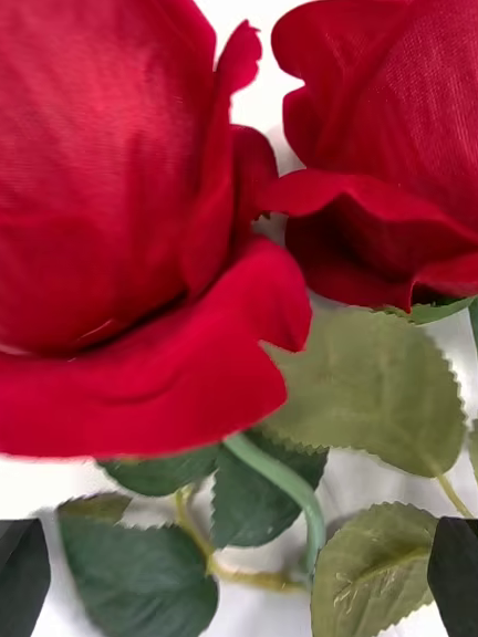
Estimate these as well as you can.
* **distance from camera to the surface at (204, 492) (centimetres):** 11.4
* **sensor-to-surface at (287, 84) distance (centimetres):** 11.6
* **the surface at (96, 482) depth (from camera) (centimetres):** 11.0
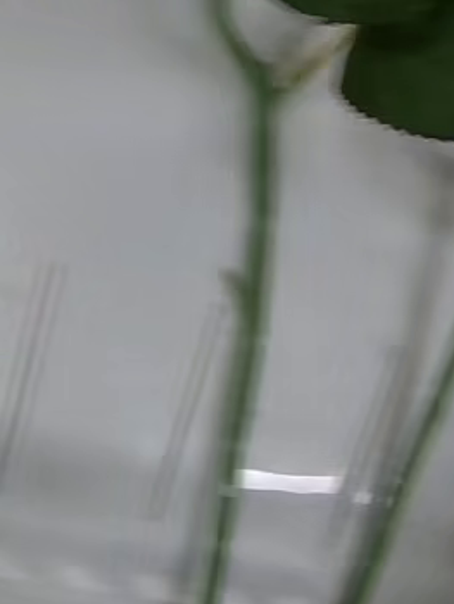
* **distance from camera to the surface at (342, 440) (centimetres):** 23.4
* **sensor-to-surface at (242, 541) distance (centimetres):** 24.0
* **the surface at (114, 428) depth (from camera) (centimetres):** 22.0
